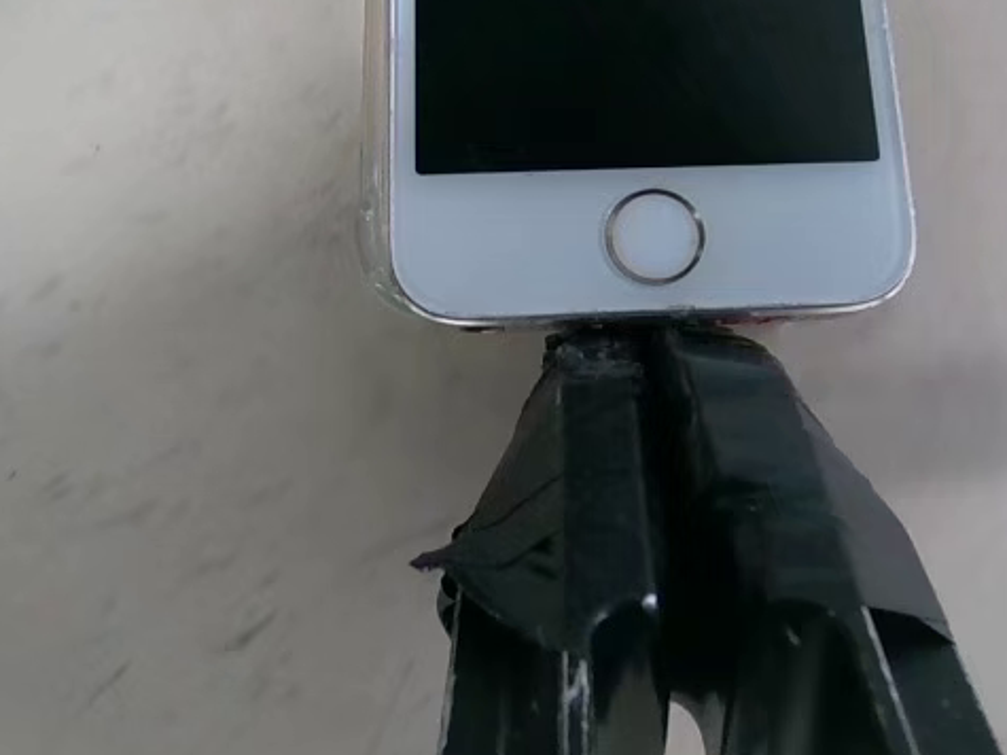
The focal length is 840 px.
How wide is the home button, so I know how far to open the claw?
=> roughly 0.010 metres
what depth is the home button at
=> roughly 0.089 metres
